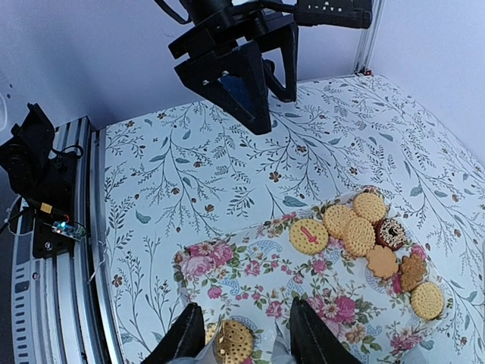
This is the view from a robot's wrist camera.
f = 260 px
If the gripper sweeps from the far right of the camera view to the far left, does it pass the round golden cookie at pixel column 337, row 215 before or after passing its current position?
before
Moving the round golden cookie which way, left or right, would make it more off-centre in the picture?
right
